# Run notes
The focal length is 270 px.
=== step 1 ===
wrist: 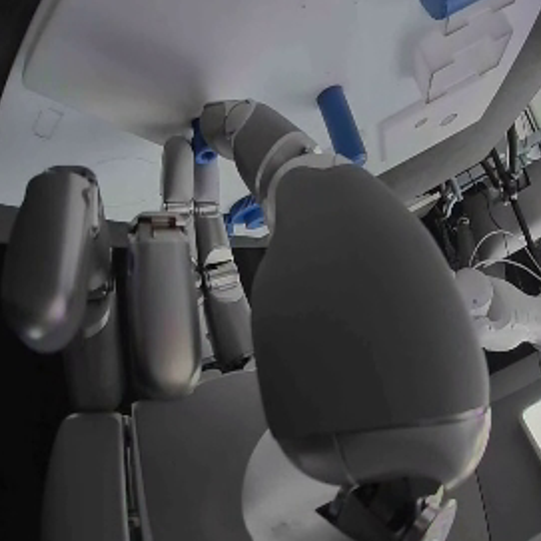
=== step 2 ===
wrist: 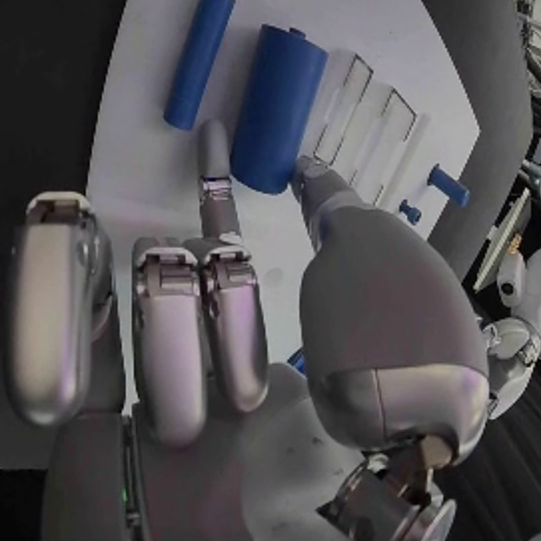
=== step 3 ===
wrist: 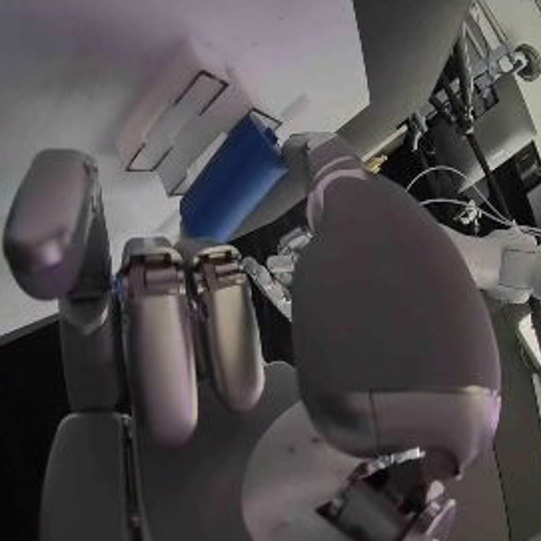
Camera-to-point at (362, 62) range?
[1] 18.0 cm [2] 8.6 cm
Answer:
1
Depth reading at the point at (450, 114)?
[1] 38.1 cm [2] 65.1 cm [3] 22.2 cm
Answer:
2
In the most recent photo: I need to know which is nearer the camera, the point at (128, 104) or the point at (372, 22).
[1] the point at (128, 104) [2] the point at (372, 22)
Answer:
1
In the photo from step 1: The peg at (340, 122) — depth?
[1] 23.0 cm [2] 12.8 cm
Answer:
2
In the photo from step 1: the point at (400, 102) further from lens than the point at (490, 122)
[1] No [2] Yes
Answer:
1
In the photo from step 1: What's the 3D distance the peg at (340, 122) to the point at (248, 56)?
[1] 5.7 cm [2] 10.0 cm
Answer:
1
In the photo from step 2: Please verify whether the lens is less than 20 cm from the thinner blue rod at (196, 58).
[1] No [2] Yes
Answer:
2
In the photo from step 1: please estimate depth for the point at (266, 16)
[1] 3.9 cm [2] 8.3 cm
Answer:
2
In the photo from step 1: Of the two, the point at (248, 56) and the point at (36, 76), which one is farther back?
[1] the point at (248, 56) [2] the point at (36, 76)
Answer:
1
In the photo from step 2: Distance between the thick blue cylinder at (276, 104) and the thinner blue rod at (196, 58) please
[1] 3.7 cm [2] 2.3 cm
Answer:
1
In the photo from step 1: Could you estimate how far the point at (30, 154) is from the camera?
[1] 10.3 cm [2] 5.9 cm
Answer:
1
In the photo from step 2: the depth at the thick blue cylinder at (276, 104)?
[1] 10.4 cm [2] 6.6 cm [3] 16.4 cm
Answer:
1
